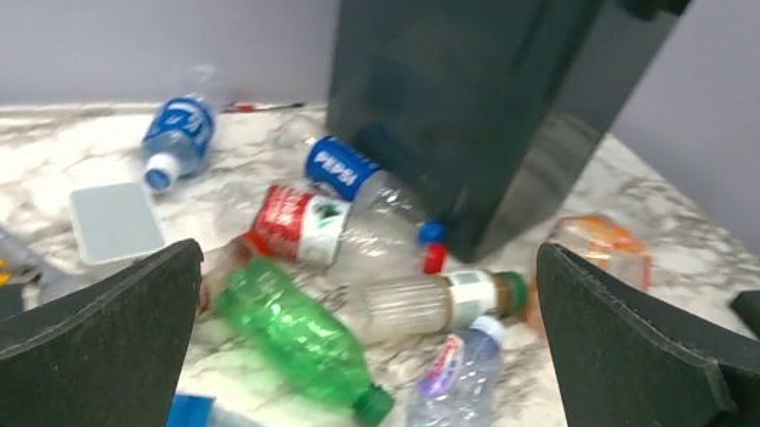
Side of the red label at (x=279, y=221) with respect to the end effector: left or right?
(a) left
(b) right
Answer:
a
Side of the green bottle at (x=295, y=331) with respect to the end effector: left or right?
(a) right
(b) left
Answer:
b
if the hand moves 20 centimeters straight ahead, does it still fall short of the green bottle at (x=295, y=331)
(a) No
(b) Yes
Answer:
a
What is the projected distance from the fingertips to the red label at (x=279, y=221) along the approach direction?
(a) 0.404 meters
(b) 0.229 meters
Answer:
b
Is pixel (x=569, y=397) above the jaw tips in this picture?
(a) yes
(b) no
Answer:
b
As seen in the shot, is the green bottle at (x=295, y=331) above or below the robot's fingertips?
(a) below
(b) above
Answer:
a
